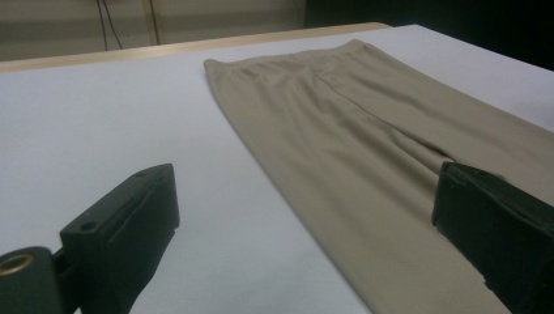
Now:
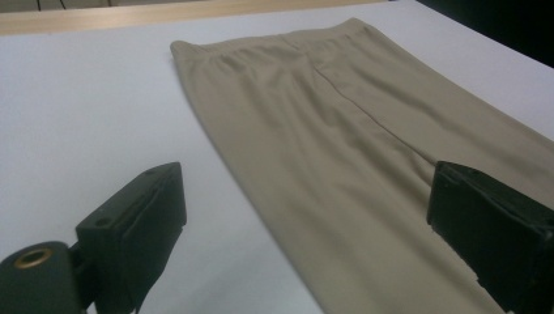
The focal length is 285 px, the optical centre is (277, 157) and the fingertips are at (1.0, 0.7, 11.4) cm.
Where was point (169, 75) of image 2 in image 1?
[201, 83]
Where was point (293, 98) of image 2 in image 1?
[296, 95]
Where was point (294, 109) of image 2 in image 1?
[295, 102]
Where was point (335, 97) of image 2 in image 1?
[331, 94]
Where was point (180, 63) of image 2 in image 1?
[210, 74]
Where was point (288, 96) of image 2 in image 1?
[292, 94]
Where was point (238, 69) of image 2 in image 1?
[253, 77]
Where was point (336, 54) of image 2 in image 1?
[336, 65]
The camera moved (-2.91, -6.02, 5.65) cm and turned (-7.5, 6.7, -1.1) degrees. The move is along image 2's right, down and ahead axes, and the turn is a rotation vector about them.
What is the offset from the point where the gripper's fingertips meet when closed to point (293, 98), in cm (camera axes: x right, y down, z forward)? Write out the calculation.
In image 1: (296, 95)
Lens distortion: small
With the camera's turn undone = (296, 95) rotated by (7.5, -6.7, 1.1) degrees = (264, 55)
Parallax in y = 55 - 98 = -43 px
Pixels from centre = 55 - 157 = -102 px
Depth = (focal length * move down - pixels from centre * move ahead) / parallax = (285 * (-6.02) - (-102) * 5.65) / (-43) = (-1715.7 - (-576.3)) / (-43) = -1139.4 / (-43) = 26.5 cm
Right of the camera = (x - centre x) * depth / focal length = (293 - 277) * 26.5 / 285 = 1.5 cm
Down from the camera = (y - centre y) * depth / focal length = (98 - 157) * 26.5 / 285 = -5.5 cm
Offset = (right, down, depth) - fingertips = (1.5, -5.5, 26.5) - (1.0, 0.7, 11.4) = (0.5, -6.2, 15.1) cm
Is that point where the fingertips would close? no
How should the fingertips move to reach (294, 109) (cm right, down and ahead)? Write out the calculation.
In image 1: (295, 102)
Lens distortion: small
With the camera's turn undone = (295, 102) rotated by (7.5, -6.7, 1.1) degrees = (263, 62)
Parallax in y = 62 - 109 = -47 px
Pixels from centre = 62 - 157 = -95 px
Depth = (focal length * move down - pixels from centre * move ahead) / parallax = (285 * (-6.02) - (-95) * 5.65) / (-47) = (-1715.7 - (-536.75)) / (-47) = -1178.95 / (-47) = 25.1 cm
Right of the camera = (x - centre x) * depth / focal length = (294 - 277) * 25.1 / 285 = 1.5 cm
Down from the camera = (y - centre y) * depth / focal length = (109 - 157) * 25.1 / 285 = -4.2 cm
Offset = (right, down, depth) - fingertips = (1.5, -4.2, 25.1) - (1.0, 0.7, 11.4) = (0.5, -4.9, 13.7) cm
Is that point where the fingertips would close? no
